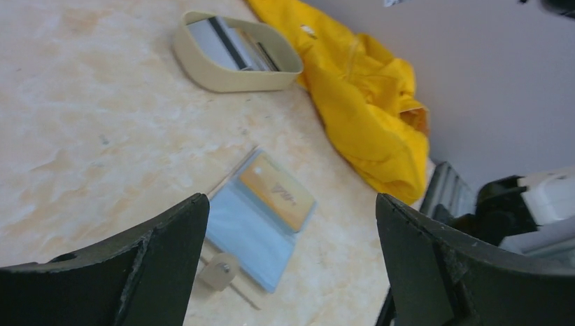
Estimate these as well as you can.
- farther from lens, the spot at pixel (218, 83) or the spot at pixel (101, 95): spot at pixel (218, 83)
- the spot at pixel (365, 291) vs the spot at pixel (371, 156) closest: spot at pixel (365, 291)
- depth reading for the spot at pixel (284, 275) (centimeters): 29.9
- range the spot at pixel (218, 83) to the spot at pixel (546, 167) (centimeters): 73.2
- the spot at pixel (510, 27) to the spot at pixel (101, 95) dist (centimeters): 74.1
